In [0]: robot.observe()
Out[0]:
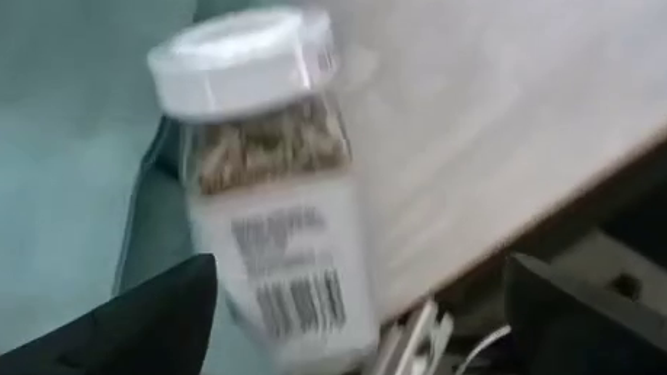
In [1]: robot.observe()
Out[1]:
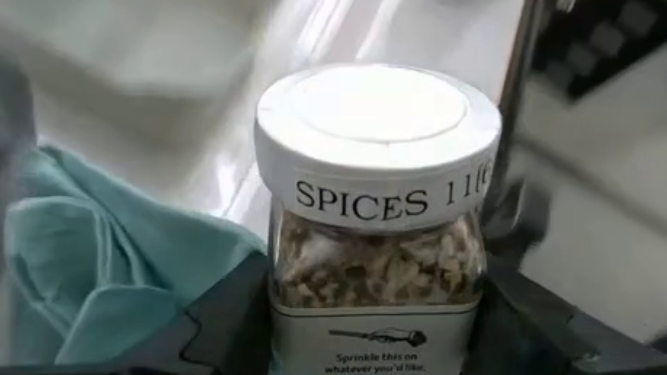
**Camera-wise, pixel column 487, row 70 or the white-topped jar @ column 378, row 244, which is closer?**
white-topped jar @ column 378, row 244

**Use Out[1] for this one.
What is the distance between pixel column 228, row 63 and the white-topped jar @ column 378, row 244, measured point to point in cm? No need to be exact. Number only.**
28

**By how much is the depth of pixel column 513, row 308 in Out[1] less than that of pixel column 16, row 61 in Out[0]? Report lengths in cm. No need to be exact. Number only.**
7

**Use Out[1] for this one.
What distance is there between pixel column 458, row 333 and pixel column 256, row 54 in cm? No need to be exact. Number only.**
30

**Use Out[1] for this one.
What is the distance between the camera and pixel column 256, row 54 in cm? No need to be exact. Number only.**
35

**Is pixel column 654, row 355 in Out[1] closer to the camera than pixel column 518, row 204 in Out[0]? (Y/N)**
Y

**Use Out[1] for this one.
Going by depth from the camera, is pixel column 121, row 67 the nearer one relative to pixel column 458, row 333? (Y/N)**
N

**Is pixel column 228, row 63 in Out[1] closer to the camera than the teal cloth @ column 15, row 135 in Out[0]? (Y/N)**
N

